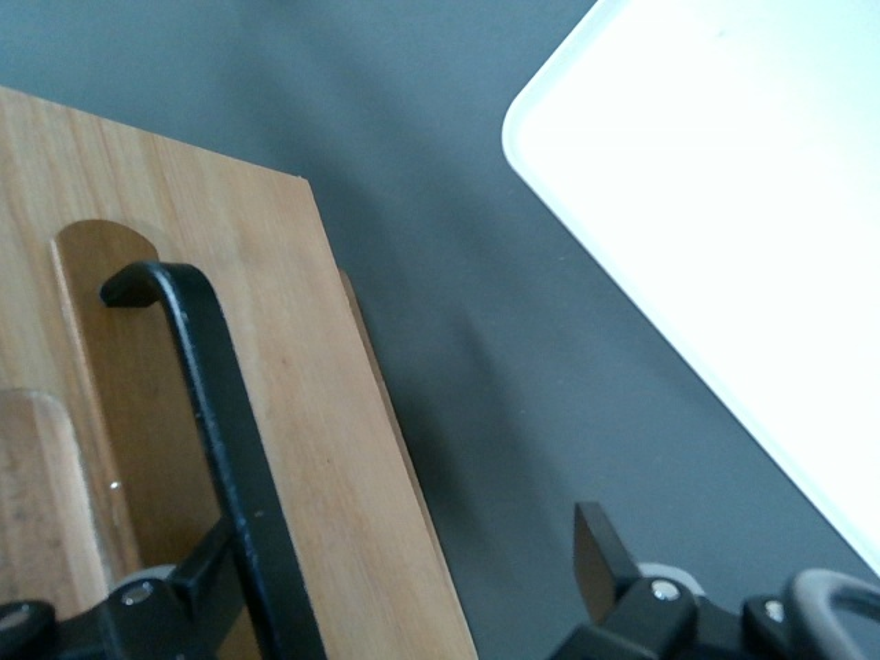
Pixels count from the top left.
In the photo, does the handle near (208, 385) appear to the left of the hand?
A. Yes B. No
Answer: A
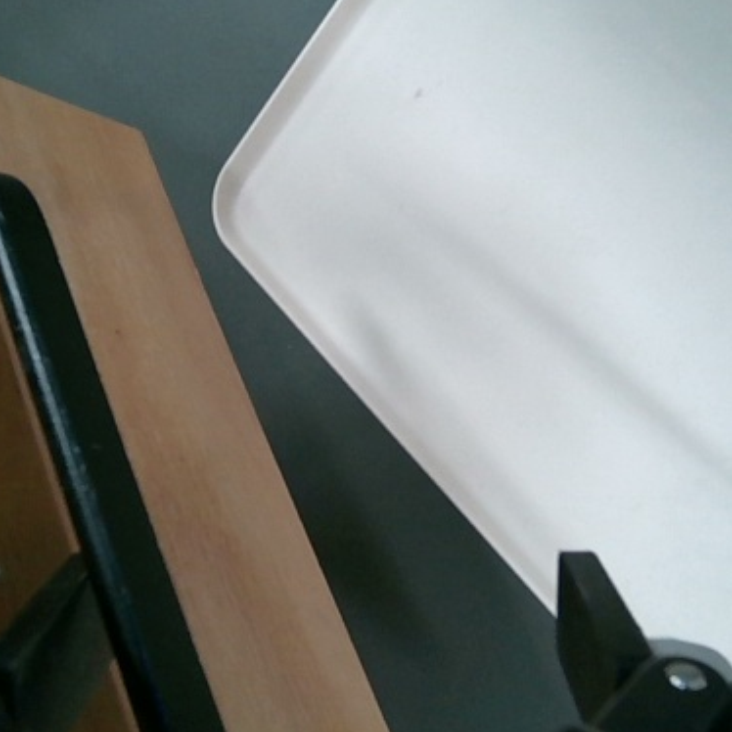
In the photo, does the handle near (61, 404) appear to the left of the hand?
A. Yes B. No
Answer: A
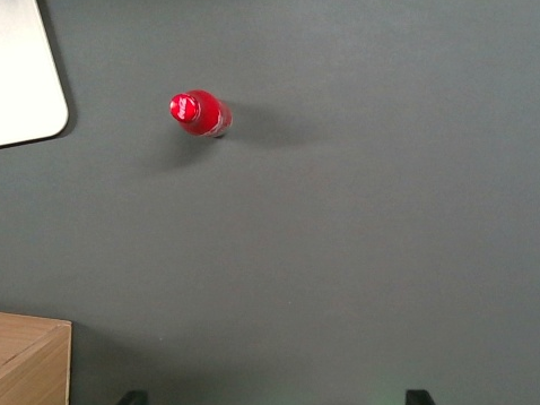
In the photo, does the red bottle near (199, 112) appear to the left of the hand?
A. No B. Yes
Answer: B
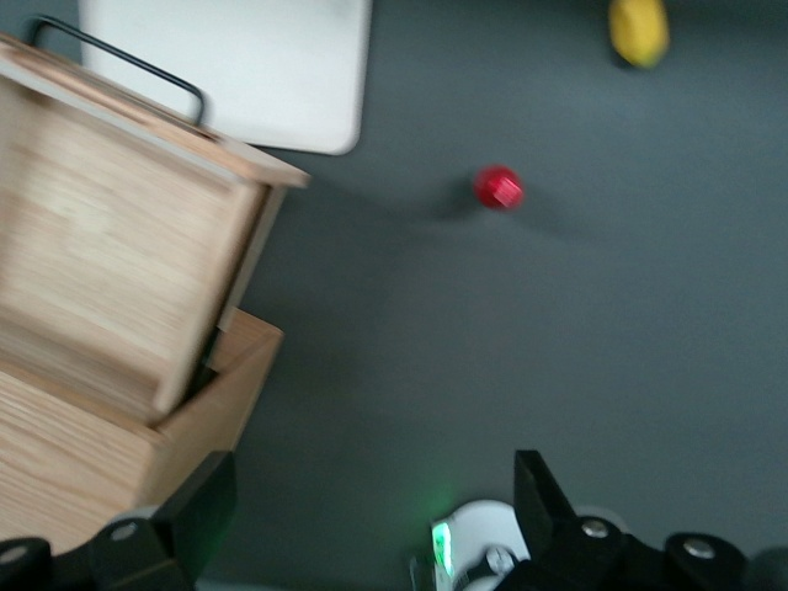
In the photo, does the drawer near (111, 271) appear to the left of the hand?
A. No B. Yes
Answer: B
